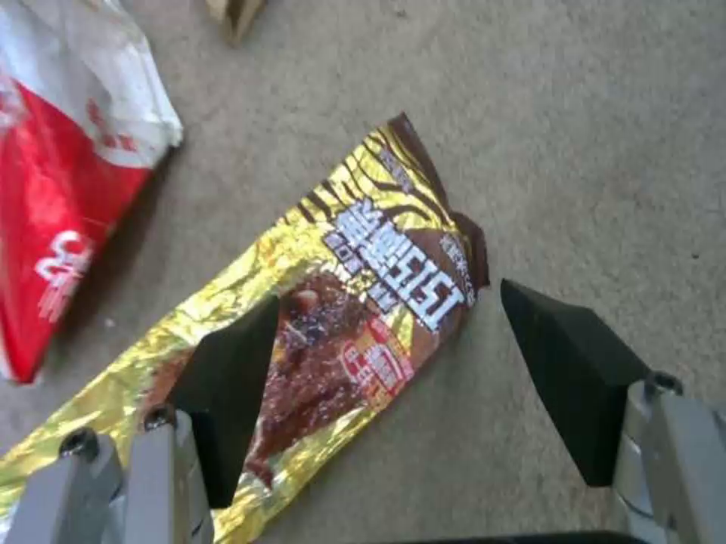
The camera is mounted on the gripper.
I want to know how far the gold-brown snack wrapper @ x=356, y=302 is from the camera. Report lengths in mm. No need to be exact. 145
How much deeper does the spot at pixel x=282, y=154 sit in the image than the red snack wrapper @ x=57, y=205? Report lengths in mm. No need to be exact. 45
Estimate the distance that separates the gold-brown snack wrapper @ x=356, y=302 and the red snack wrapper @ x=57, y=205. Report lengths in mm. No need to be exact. 113
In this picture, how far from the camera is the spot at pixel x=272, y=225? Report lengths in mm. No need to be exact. 155
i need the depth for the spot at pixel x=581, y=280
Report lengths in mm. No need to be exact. 152
